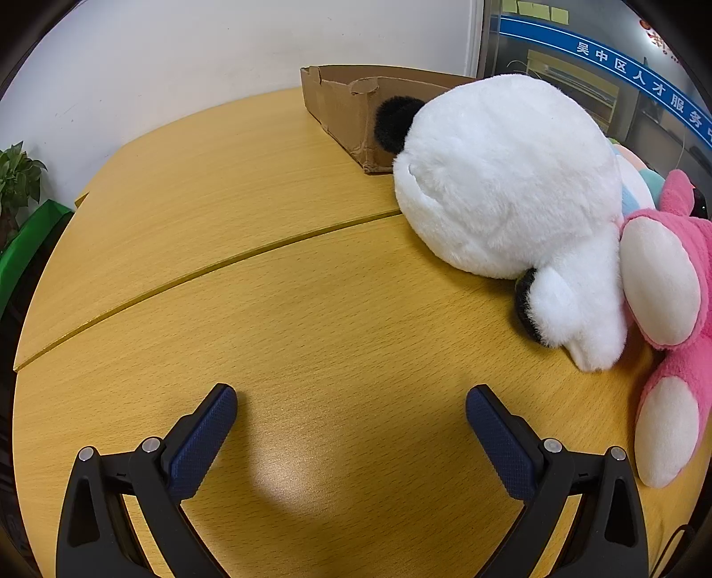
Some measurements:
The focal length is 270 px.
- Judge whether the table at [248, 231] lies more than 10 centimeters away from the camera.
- yep
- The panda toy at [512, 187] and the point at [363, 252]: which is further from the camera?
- the point at [363, 252]
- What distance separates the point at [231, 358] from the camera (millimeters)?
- 134 millimeters
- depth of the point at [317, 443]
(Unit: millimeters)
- 110 millimeters
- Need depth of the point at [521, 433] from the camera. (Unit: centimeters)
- 7.1 centimeters
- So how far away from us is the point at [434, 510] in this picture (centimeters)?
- 9.1 centimeters
